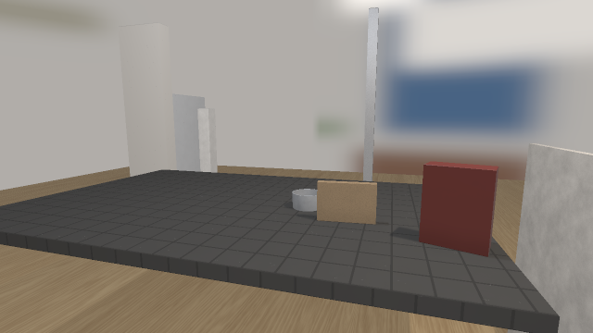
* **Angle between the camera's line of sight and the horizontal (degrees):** 9
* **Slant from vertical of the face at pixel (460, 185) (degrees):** 0
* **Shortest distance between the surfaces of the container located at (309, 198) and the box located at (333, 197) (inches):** 2.2
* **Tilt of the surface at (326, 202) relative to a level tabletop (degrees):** 90
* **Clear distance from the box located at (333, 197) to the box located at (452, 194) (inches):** 4.0
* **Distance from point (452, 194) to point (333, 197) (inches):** 9.6
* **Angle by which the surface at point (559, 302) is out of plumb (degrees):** 0
